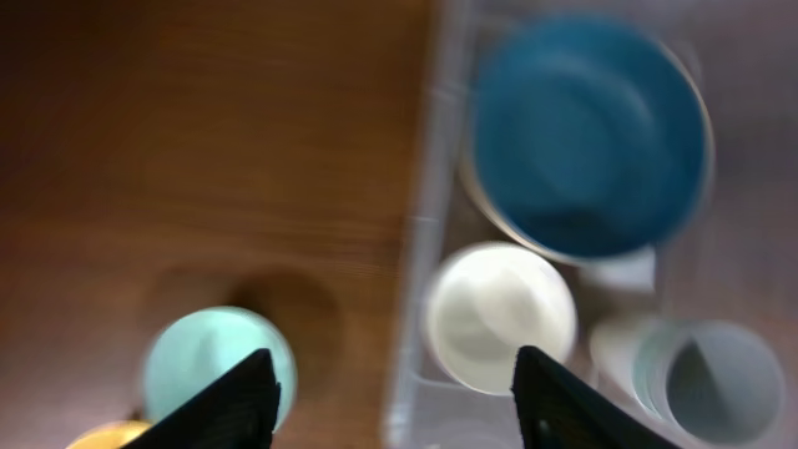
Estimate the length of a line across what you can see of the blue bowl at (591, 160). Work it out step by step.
True size ~ 18.7 cm
Edge pixels: (475, 128), (712, 152)
Apparent size = sqrt((712 - 475)**2 + (152 - 128)**2) = 238 px
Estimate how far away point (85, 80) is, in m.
0.389
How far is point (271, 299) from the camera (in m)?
0.378
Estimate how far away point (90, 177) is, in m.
0.382
